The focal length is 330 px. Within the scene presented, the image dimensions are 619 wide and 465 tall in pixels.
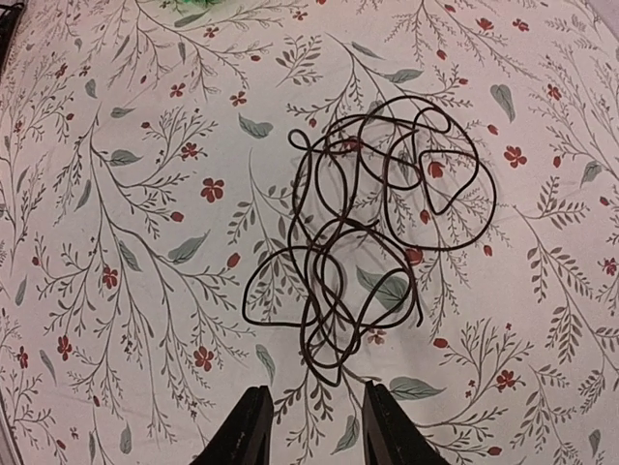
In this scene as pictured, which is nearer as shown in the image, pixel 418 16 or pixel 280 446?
pixel 280 446

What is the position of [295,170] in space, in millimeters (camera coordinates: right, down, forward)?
(-9, -37, 200)

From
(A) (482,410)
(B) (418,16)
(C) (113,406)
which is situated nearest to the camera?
(A) (482,410)

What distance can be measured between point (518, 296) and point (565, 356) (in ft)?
0.185

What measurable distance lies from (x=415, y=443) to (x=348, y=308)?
0.392 ft

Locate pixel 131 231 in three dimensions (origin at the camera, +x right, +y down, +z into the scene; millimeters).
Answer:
(-123, 1, 203)

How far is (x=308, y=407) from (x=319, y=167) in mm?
142

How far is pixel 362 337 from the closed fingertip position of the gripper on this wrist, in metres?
0.087

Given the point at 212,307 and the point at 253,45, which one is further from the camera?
the point at 253,45

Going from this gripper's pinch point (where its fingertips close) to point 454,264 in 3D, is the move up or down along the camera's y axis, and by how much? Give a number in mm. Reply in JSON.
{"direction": "up", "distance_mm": 32}

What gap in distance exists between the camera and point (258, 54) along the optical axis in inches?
8.81

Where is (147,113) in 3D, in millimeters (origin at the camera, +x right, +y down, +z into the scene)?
(-126, -90, 223)

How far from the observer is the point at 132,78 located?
0.234 meters

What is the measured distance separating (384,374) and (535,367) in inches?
3.86

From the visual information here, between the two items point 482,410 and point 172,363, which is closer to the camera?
point 482,410

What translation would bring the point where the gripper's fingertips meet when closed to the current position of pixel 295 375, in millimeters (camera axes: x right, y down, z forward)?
(-10, 29, 81)

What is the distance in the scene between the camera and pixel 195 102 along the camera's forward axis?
0.721 feet

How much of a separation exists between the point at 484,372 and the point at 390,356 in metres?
0.059

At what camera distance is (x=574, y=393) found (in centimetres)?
15.0

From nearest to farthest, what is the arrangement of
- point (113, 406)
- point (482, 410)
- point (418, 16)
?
1. point (482, 410)
2. point (113, 406)
3. point (418, 16)

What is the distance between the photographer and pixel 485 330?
168 mm

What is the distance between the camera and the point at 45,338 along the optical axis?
19.3 centimetres

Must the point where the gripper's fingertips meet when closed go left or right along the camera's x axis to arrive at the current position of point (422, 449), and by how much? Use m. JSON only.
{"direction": "right", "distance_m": 0.023}

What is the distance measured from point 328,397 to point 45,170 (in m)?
0.293

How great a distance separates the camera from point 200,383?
17.8cm

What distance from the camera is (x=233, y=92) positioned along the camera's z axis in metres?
0.218

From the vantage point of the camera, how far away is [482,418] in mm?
157
